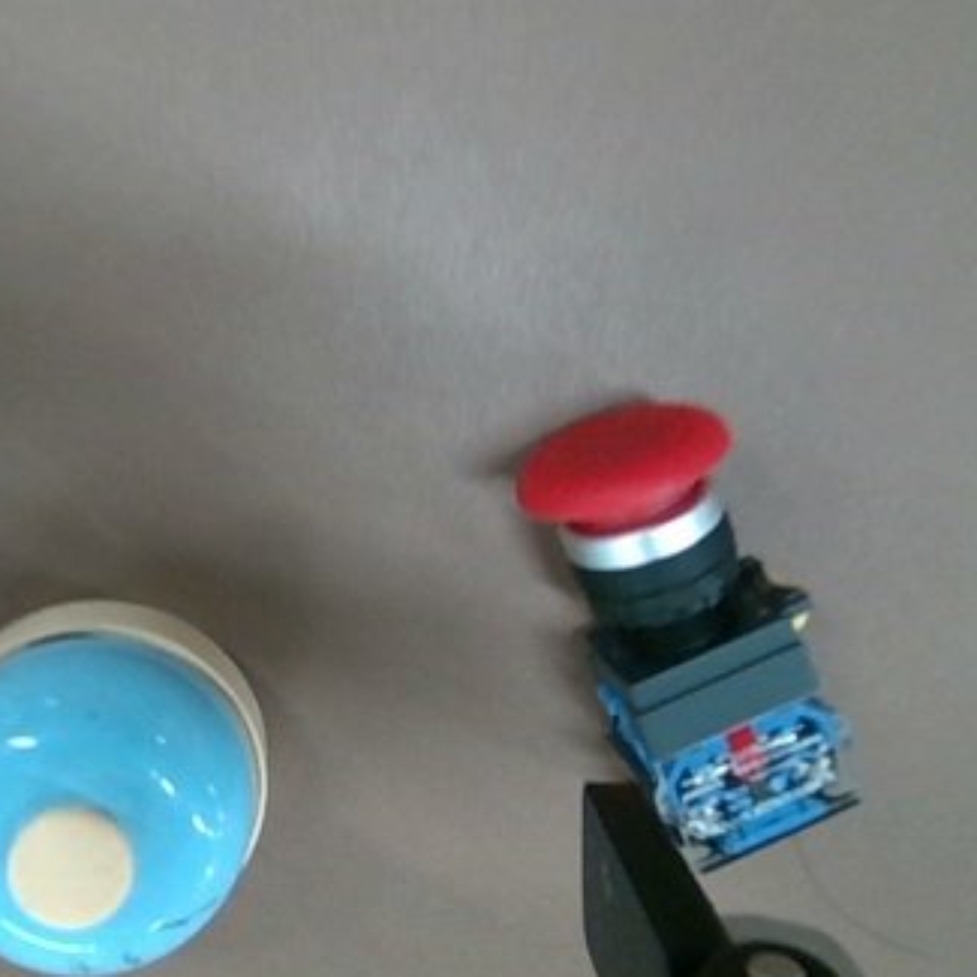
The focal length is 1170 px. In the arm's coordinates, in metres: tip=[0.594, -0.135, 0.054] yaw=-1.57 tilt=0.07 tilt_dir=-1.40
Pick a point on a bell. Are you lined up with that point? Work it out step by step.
Bell: at (91, 789)
Where the gripper would land: (237, 689)
Offset right in the picture ~ -0.024 m
Offset up in the picture ~ -0.008 m
Picture right, in the arm's axes = (cos(yaw), sin(yaw)) = (cos(-1.57), sin(-1.57)) = (0.001, -1.000)
Picture up, in the arm's axes = (-sin(yaw), cos(yaw)) = (1.000, 0.001)
Move = offset right * picture right + offset up * picture up = -0.024 * (0.001, -1.000) + (-0.008) * (1.000, 0.001) = (-0.008, 0.024) m
New position = tip + move = (0.594, -0.135) + (-0.008, 0.024) = (0.586, -0.111) m
Length of the move = sqrt((-0.008)**2 + 0.024**2) = 0.025 m
Lined up (within 0.02 m)? 0.025 >= 0.02, so no
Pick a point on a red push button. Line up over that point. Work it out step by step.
Red push button: at (671, 620)
Where the gripper would land: (237, 689)
Offset right in the picture ~ 0.074 m
Offset up in the picture ~ 0.015 m
Picture right, in the arm's axes = (cos(yaw), sin(yaw)) = (cos(-1.57), sin(-1.57)) = (0.001, -1.000)
Picture up, in the arm's axes = (-sin(yaw), cos(yaw)) = (1.000, 0.001)
Move = offset right * picture right + offset up * picture up = 0.074 * (0.001, -1.000) + 0.015 * (1.000, 0.001) = (0.015, -0.074) m
New position = tip + move = (0.594, -0.135) + (0.015, -0.074) = (0.609, -0.209) m
Length of the move = sqrt(0.015**2 + (-0.074)**2) = 0.076 m
Lined up to begin with (within 0.02 m)? 0.076 >= 0.02, so no
